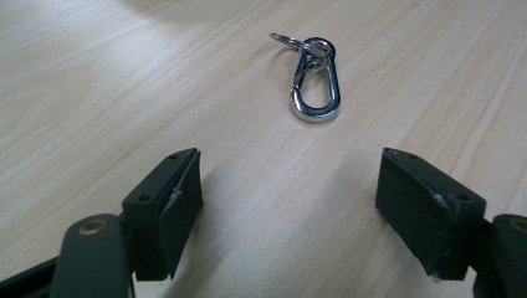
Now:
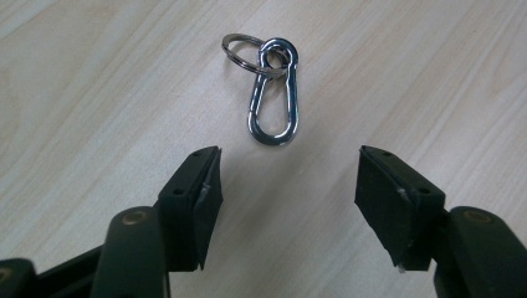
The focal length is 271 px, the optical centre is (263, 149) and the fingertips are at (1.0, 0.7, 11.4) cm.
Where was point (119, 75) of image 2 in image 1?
[177, 68]
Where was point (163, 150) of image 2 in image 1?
[198, 129]
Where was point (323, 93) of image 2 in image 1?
[362, 84]
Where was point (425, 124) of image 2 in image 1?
[475, 111]
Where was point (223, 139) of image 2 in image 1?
[265, 115]
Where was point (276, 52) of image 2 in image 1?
[316, 51]
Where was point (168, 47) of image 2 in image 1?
[222, 51]
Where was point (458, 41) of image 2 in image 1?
[485, 50]
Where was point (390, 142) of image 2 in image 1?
[440, 125]
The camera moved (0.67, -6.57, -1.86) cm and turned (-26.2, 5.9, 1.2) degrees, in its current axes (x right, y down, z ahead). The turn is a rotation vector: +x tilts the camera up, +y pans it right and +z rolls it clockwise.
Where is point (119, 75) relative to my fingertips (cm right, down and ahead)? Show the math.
In image 1: (177, 68)
Lens distortion: small
Corrected for the turn = (177, 68) rotated by (26.2, -5.9, -1.2) degrees = (108, -109)
Disparity in y = -109 - 75 = -184 px
Pixels from centre = -109 - 149 = -258 px
Depth = (focal length * move down - pixels from centre * move ahead) / disparity = (271 * (-6.57) - (-258) * (-1.86)) / (-184) = (-1780.47 - 479.88) / (-184) = -2260.35 / (-184) = 12.3 cm
Right of the camera = (x - centre x) * depth / focal length = (119 - 263) * 12.3 / 271 = -6.5 cm
Down from the camera = (y - centre y) * depth / focal length = (75 - 149) * 12.3 / 271 = -3.4 cm
Offset = (right, down, depth) - fingertips = (-6.5, -3.4, 12.3) - (1.0, 0.7, 11.4) = (-7.5, -4.1, 0.9) cm
Between the fingers? no
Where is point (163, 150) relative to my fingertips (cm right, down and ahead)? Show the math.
In image 1: (198, 129)
Lens distortion: small
Corrected for the turn = (198, 129) rotated by (26.2, -5.9, -1.2) degrees = (152, -11)
Disparity in y = -11 - 150 = -161 px
Pixels from centre = -11 - 149 = -160 px
Depth = (focal length * move down - pixels from centre * move ahead) / disparity = (271 * (-6.57) - (-160) * (-1.86)) / (-161) = (-1780.47 - 297.6) / (-161) = -2078.07 / (-161) = 12.9 cm
Right of the camera = (x - centre x) * depth / focal length = (163 - 263) * 12.9 / 271 = -4.8 cm
Down from the camera = (y - centre y) * depth / focal length = (150 - 149) * 12.9 / 271 = 0.0 cm
Offset = (right, down, depth) - fingertips = (-4.8, 0.0, 12.9) - (1.0, 0.7, 11.4) = (-5.8, -0.7, 1.5) cm
Between the fingers? no
